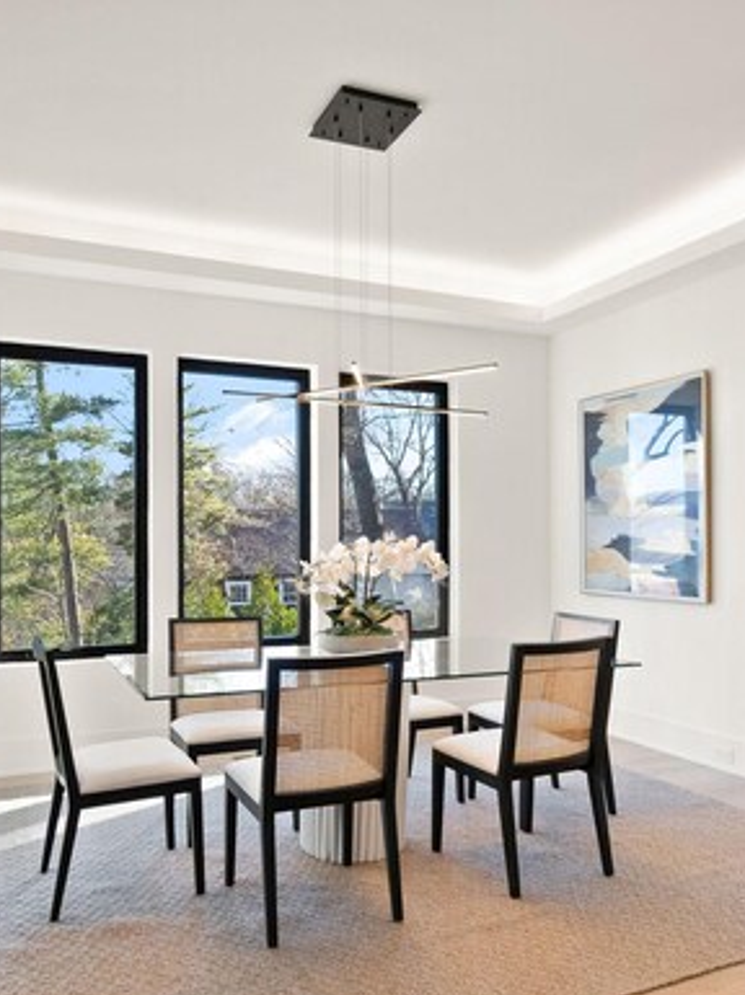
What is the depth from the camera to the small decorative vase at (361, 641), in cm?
334.0
